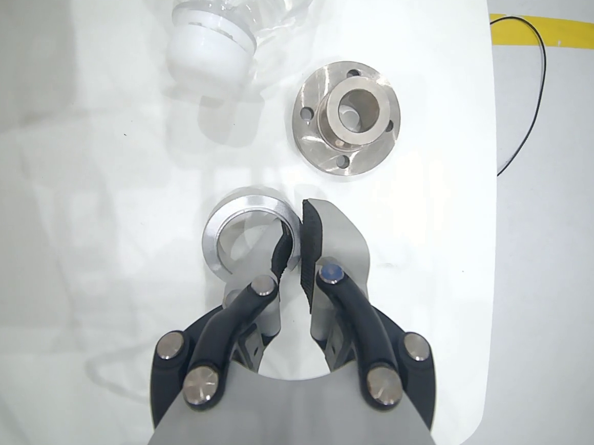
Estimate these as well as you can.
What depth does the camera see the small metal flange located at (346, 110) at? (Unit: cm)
approx. 13.4 cm

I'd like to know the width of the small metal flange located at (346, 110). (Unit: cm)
approx. 5.9 cm

